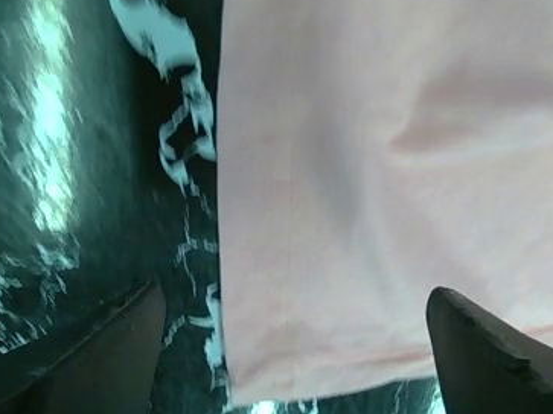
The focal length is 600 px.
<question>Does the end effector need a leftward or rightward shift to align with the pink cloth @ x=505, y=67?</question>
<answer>right</answer>
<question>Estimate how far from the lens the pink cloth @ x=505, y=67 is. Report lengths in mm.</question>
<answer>194</answer>
